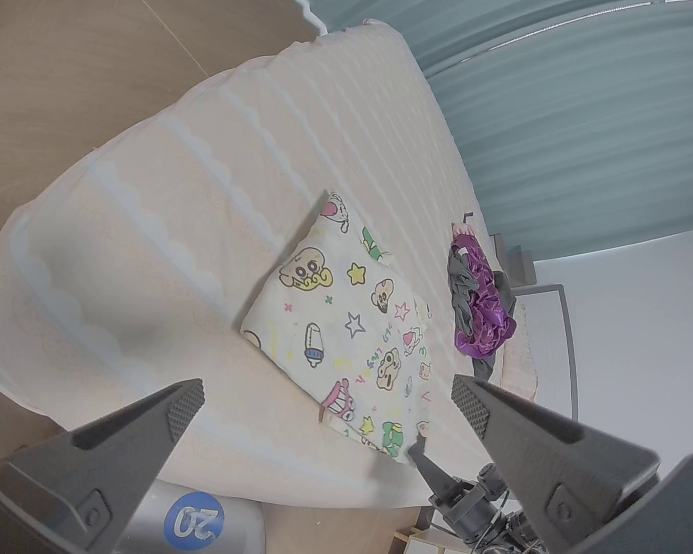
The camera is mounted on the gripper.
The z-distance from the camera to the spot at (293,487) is 21 centimeters.
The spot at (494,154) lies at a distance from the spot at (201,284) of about 186 centimeters.
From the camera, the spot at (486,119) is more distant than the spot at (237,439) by 114 centimeters.
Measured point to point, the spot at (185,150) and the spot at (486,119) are 171 centimeters apart.
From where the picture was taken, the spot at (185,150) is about 17 centimeters away.
